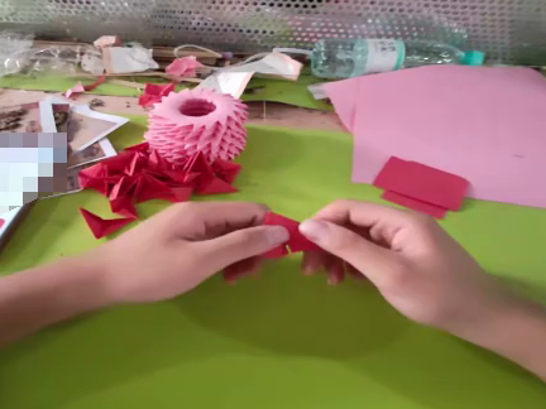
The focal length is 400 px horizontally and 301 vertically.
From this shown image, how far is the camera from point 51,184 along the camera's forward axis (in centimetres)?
33.9

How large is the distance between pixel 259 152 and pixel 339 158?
7.9 cm

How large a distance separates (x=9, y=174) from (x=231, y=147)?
19.9cm

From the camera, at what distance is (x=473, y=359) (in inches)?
10.64

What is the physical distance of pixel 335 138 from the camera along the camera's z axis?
42.3 centimetres

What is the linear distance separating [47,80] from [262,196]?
0.37 meters

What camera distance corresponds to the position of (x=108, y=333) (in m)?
0.25

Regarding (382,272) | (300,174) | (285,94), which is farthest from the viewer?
(285,94)

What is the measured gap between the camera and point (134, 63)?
48.5 cm

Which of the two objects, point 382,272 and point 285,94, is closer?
point 382,272

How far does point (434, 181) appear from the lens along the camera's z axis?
39.3cm

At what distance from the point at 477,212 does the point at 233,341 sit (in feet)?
0.82

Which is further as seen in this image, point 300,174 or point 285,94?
point 285,94

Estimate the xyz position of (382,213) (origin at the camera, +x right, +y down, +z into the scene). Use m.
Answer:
(0.065, 0.006, 0.255)

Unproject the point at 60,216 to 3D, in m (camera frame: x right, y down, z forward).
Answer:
(-0.176, 0.013, 0.318)

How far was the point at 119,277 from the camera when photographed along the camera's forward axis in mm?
212

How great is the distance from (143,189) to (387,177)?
0.737ft

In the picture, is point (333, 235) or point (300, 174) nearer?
point (333, 235)

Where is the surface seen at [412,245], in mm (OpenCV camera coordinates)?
(77, 29, 240)

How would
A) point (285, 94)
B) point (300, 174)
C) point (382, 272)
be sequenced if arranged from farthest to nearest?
point (285, 94) → point (300, 174) → point (382, 272)

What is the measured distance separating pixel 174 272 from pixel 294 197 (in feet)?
0.56

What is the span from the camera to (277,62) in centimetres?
52.0

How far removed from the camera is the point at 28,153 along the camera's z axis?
32.5 centimetres
